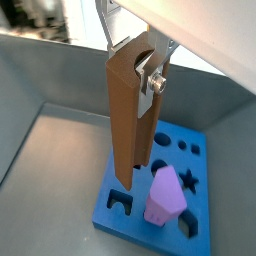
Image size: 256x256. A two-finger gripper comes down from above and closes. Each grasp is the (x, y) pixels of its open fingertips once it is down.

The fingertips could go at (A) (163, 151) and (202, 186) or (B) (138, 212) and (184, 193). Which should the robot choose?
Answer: B

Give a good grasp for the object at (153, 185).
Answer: [[144, 182], [184, 223]]

